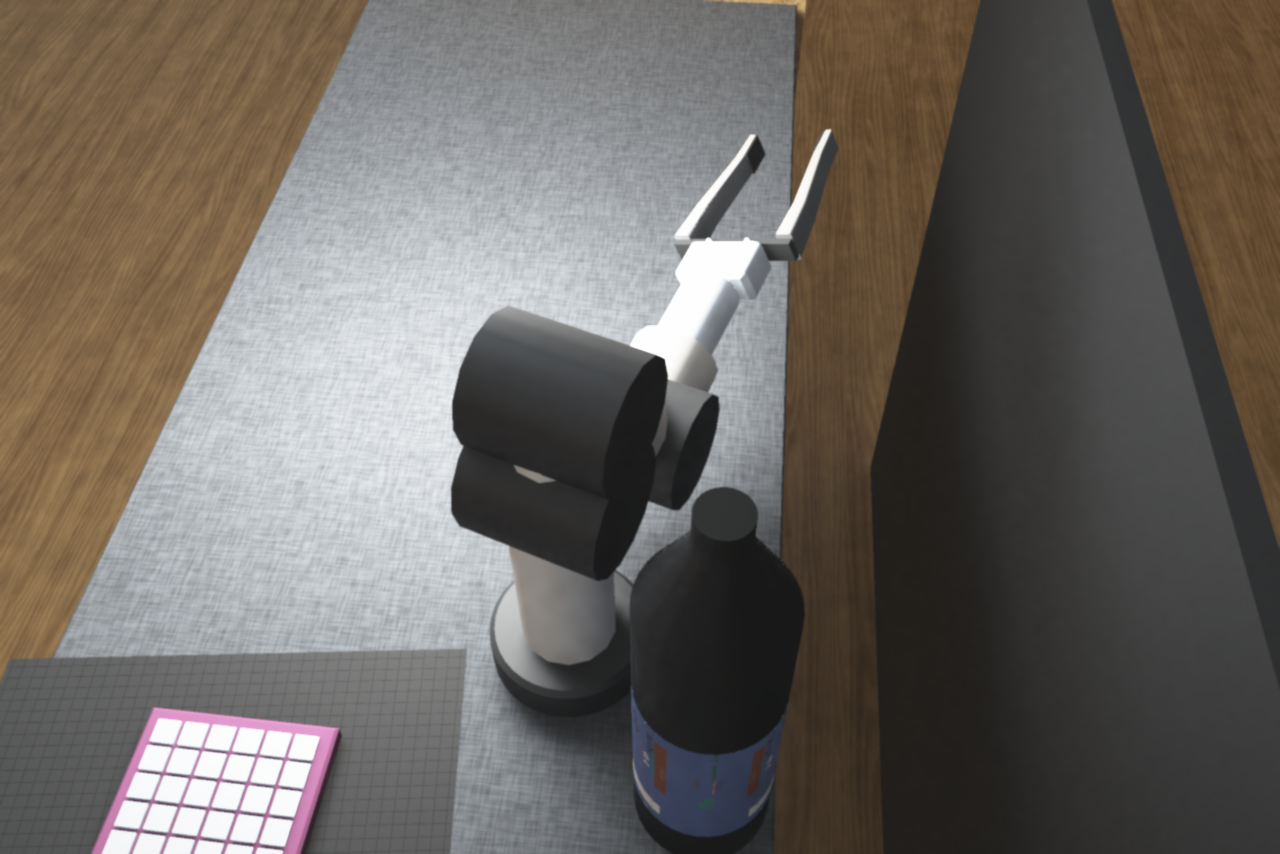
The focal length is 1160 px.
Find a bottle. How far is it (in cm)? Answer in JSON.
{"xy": [711, 678], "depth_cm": 55.2}
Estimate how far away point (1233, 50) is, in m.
2.927
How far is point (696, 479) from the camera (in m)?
0.819
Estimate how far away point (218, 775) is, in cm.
75.1
